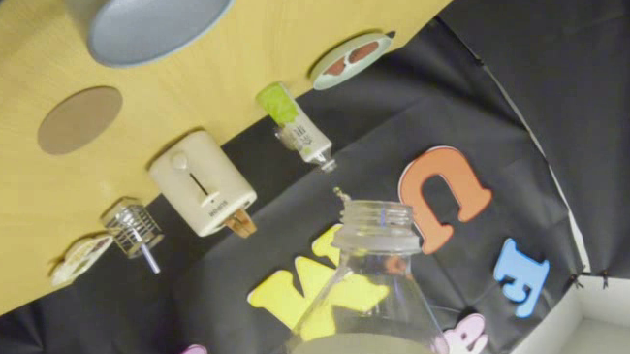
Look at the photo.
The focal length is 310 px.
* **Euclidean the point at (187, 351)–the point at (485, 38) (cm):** 142.6
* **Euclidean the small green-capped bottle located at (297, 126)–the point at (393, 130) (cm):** 38.7
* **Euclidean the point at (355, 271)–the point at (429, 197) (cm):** 84.3
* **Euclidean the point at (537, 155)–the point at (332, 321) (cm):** 119.8
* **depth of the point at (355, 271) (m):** 0.104
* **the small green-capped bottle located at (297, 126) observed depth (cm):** 56.7
